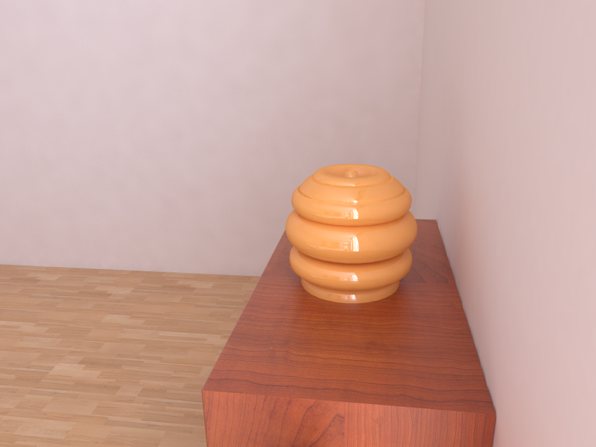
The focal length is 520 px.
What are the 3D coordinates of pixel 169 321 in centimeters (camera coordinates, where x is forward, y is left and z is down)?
(218, 54, 41)

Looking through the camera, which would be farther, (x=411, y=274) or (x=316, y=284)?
(x=411, y=274)

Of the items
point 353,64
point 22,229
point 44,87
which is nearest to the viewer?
point 353,64

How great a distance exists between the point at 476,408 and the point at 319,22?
71.9 inches

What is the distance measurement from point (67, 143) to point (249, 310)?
1.93 meters

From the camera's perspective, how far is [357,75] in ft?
7.22

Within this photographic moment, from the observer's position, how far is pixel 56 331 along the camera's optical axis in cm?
212

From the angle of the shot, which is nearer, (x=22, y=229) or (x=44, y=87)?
(x=44, y=87)

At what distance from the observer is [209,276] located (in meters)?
2.59

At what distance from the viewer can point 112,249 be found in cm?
267

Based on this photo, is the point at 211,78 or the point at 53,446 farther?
the point at 211,78

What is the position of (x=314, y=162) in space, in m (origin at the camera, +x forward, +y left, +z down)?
(2.35, -0.07, -0.28)

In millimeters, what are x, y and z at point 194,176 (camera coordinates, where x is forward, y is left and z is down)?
(2463, 496, -226)

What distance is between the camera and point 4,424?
1.60 meters

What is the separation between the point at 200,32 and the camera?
2.24 meters

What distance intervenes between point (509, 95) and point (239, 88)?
1.76 meters

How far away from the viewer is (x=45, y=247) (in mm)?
2723

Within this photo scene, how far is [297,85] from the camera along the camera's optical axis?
2.25m

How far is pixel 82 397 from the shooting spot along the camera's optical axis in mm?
1712

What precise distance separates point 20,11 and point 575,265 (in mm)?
2611

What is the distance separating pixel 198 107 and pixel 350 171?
1.52 meters

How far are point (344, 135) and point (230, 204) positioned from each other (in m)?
0.64

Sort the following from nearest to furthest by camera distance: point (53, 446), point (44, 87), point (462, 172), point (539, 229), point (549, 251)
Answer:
point (549, 251) → point (539, 229) → point (462, 172) → point (53, 446) → point (44, 87)
